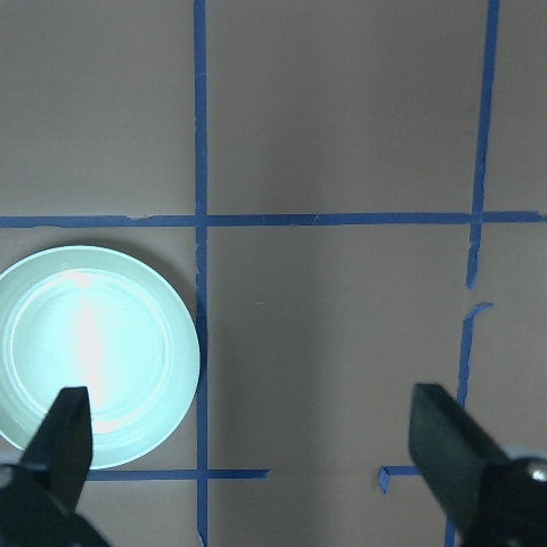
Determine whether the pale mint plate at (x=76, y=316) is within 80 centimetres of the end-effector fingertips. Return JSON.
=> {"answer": true}
